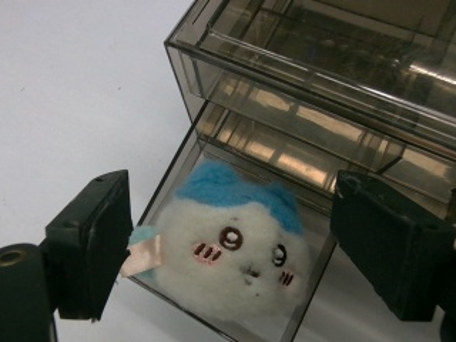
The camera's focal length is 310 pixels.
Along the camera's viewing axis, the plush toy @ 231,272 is 10.5 centimeters out.
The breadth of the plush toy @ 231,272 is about 6.1 centimeters.
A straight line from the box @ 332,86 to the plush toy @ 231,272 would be 6.7 centimeters long.
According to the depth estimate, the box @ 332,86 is 8.7 centimeters from the camera.
